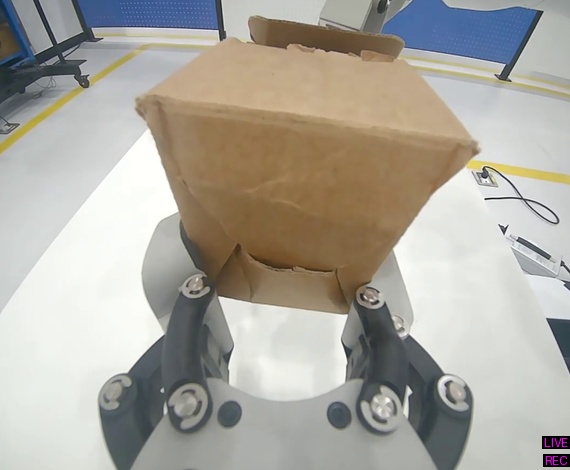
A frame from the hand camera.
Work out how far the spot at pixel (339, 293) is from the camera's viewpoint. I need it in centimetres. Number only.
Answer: 10.1
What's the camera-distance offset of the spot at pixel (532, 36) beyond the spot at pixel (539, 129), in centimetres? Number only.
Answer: 45.9
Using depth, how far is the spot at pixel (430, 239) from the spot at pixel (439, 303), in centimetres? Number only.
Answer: 9.8
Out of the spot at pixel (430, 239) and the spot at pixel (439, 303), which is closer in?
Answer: spot at pixel (439, 303)
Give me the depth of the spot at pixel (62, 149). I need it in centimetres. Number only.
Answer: 140.3
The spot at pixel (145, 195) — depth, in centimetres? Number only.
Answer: 35.4
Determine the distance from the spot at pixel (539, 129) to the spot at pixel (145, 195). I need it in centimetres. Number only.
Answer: 269.4
